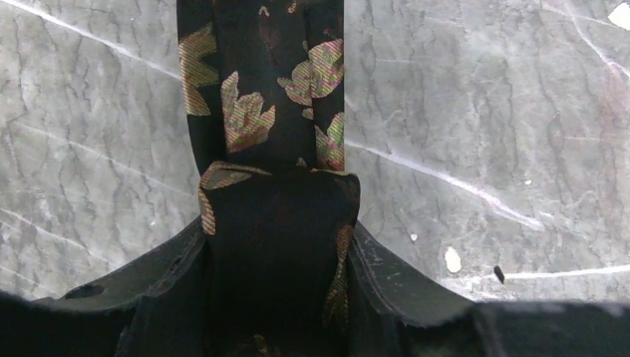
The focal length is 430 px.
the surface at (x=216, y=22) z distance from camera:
0.147 m
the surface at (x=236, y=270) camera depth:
0.107 m
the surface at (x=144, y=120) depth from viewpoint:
0.160 m
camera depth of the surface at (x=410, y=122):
0.156 m
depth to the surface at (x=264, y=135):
0.146 m
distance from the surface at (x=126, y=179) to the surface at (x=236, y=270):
0.076 m
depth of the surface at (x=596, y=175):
0.152 m
